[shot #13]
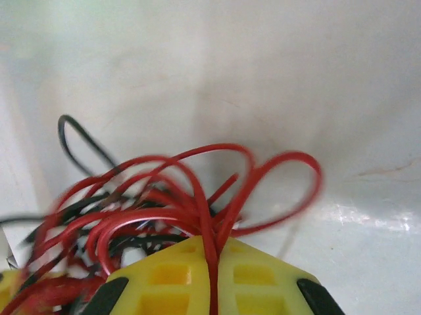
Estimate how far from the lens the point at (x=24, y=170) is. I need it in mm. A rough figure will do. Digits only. 331
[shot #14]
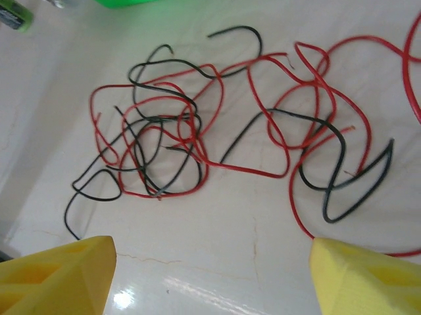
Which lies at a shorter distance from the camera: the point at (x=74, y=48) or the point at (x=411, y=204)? point at (x=411, y=204)
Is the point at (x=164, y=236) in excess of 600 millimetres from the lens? no
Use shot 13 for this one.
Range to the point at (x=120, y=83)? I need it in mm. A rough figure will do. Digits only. 168
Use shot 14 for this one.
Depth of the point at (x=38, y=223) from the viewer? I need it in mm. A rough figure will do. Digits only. 367
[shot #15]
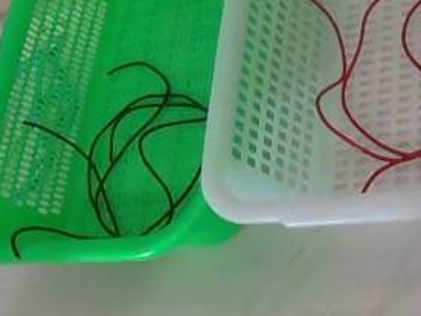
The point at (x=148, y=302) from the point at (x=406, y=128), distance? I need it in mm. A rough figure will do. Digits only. 253
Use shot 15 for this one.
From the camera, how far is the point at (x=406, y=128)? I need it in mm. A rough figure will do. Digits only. 426
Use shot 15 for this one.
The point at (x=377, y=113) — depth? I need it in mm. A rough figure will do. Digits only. 445
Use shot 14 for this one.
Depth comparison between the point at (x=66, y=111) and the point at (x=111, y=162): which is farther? point at (x=66, y=111)
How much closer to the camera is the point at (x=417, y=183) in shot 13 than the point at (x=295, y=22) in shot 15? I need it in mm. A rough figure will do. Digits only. 380
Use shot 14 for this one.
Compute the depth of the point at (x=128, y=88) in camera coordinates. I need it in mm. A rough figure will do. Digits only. 349
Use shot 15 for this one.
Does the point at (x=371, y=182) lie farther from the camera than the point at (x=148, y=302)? no
